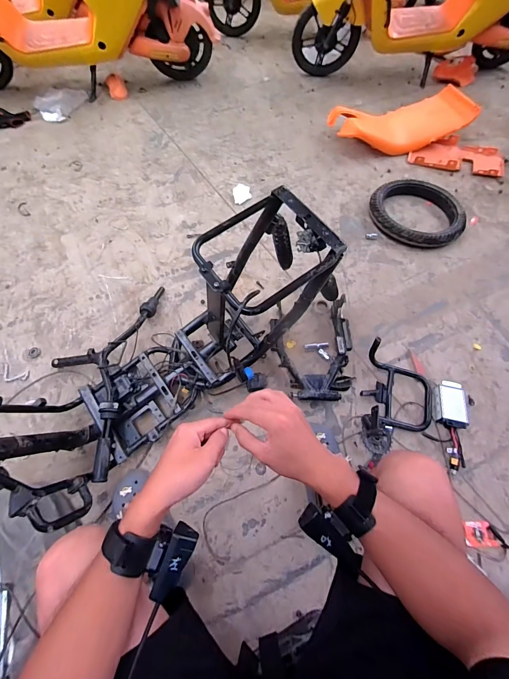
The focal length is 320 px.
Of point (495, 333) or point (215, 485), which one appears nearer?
point (215, 485)

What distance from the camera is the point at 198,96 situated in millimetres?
1734

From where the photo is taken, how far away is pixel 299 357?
102.3 centimetres

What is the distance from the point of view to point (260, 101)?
67.40 inches

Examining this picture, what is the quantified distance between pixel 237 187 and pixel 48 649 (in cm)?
142.6

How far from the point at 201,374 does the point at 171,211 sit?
2.573 feet

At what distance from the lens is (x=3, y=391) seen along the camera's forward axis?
3.014 ft

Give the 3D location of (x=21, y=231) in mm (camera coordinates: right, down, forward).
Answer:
(-933, -435, 1200)

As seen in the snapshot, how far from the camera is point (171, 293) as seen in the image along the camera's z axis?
1.113 m

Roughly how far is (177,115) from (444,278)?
156.7cm

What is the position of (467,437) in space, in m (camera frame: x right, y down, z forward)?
(0.581, 0.260, 0.931)

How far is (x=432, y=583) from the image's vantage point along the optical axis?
1.155 feet

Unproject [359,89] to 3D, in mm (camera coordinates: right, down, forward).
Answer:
(641, -1547, 1864)

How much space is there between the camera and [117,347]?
0.963 meters

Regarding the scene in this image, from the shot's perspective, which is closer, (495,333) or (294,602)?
(294,602)

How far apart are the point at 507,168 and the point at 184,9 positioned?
5.863 ft

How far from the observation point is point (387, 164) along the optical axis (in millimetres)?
1499

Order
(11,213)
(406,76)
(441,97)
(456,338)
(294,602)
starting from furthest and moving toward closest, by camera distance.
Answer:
(406,76), (441,97), (11,213), (456,338), (294,602)

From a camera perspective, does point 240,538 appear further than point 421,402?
No

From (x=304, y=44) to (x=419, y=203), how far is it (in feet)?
4.327

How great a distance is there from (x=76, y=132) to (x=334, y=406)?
1.821 m

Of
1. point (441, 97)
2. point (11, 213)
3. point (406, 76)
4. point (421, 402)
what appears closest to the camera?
point (421, 402)

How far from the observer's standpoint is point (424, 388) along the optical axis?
38.81 inches
